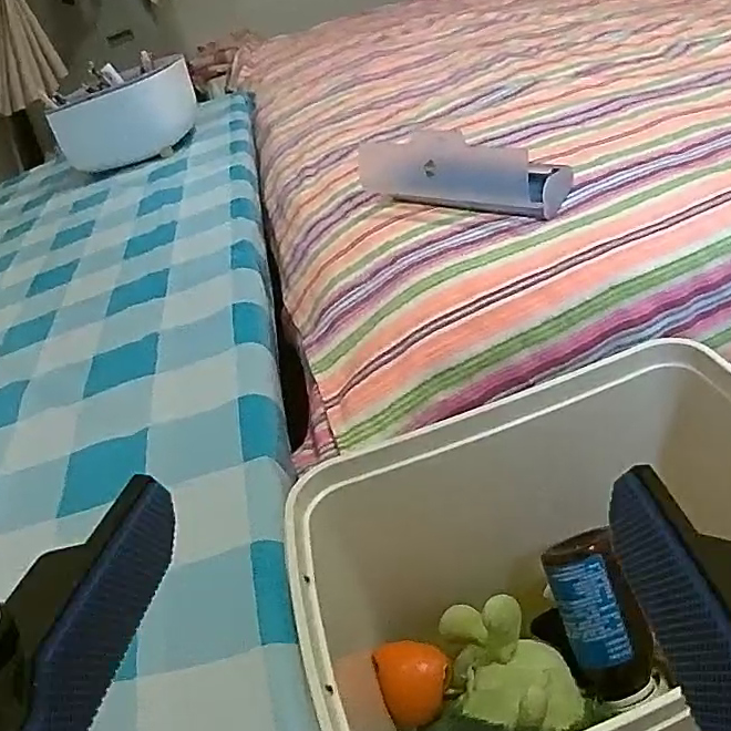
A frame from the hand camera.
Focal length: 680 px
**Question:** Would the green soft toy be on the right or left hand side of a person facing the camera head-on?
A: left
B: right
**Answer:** A

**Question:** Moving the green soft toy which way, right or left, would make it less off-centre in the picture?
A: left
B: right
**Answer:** A

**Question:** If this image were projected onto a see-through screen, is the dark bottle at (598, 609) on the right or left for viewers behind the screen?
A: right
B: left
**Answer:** B

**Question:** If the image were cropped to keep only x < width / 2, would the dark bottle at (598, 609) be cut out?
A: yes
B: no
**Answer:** A

